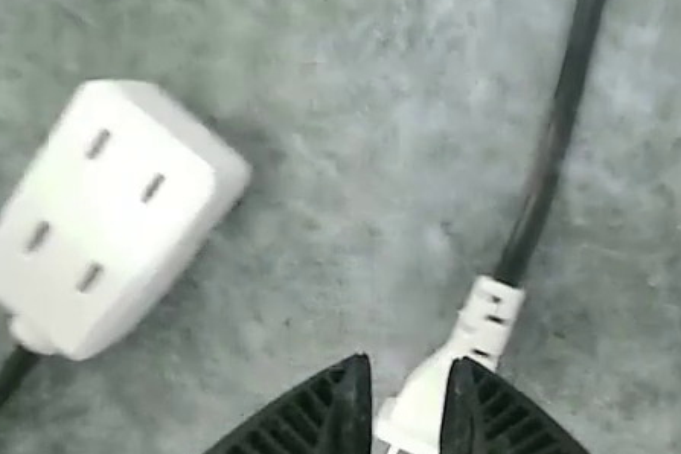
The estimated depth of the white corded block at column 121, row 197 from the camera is 12.4 centimetres.
